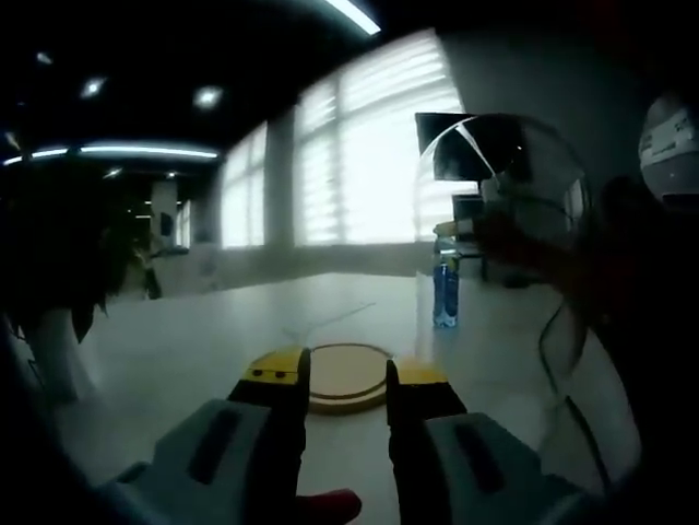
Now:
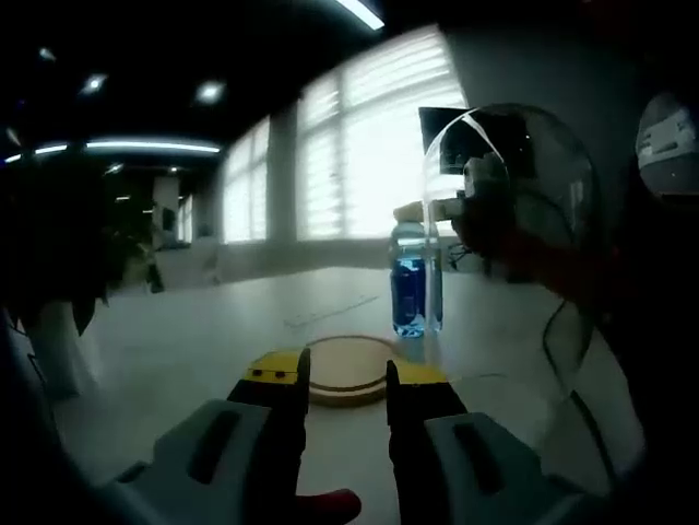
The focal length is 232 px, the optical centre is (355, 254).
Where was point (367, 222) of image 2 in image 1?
[364, 228]
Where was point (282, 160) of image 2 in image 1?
[279, 165]
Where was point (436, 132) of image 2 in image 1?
[430, 139]
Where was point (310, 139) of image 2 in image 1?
[307, 145]
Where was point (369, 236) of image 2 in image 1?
[366, 242]
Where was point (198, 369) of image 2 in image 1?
[198, 376]
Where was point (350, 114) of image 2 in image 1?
[346, 119]
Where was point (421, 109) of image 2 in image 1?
[417, 115]
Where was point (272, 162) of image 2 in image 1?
[270, 167]
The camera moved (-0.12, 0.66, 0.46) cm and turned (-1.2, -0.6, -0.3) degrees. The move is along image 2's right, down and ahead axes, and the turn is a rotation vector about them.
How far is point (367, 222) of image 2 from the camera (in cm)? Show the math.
In image 1: (364, 228)
Lens distortion: small
Corrected for the turn = (364, 228) rotated by (1.2, 0.6, 0.3) degrees = (367, 223)
Disparity in y = 223 − 222 = 1 px, too small to triangulate
Depth by eye ≈ 181.1 cm
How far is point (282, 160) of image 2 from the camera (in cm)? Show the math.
In image 1: (279, 165)
Lens distortion: too large to triangulate
Depth by eye ≈ 251.3 cm
